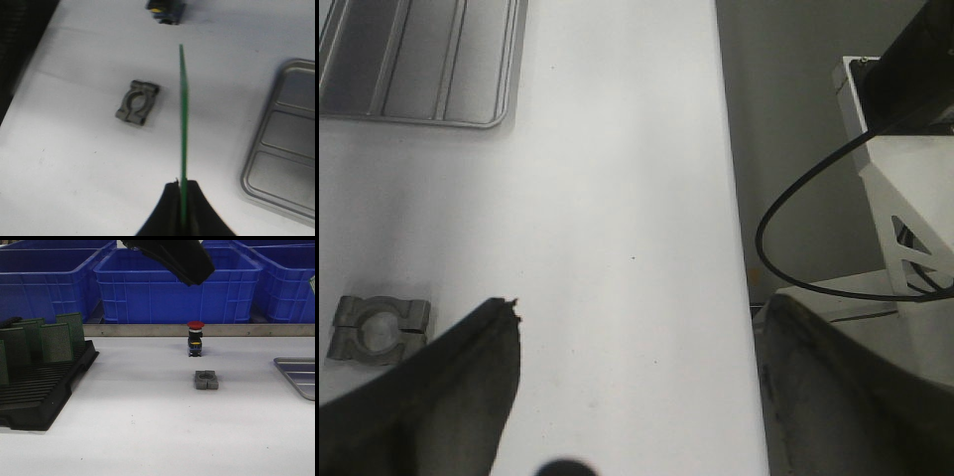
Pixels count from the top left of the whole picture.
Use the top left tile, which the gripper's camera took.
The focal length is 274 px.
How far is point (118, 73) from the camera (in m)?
0.375
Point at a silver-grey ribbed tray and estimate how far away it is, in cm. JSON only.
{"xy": [313, 162], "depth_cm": 25.0}
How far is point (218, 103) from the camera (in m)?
0.304
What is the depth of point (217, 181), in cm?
28.3
